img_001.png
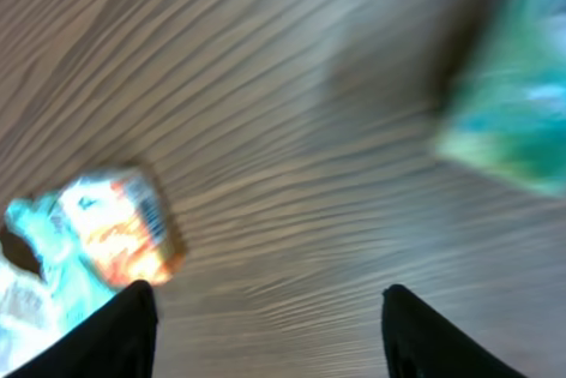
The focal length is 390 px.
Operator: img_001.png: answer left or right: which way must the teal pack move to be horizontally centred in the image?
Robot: left
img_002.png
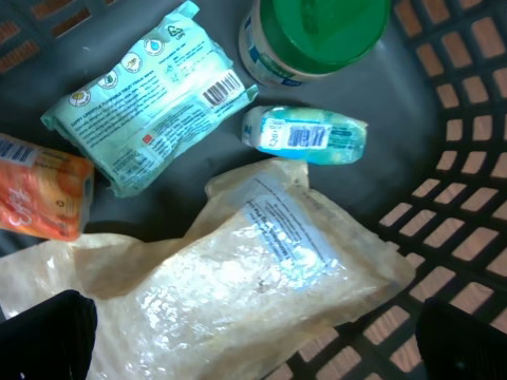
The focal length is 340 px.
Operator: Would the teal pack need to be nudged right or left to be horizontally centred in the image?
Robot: right
